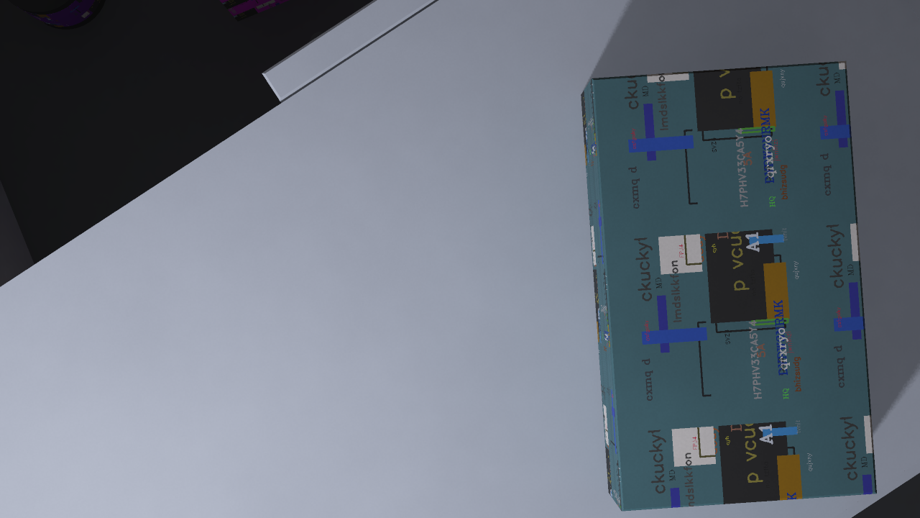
What's the depth to the point at (288, 496) in millimetres?
About 771mm.

Compare the depth of the box at (728, 286) and the point at (16, 234). Which is farther?
The point at (16, 234).

Is the point at (435, 78) located more distant from the camera compared to the point at (86, 18)? (Y/N)
N.

So which is further, the point at (273, 4) or the point at (544, 313)?
The point at (273, 4).

Say the depth of the point at (356, 5). Use millimetres.
About 1381mm.

Give an estimate of the distance between the box at (728, 286) and the point at (356, 5). Use millimetres.
About 724mm.

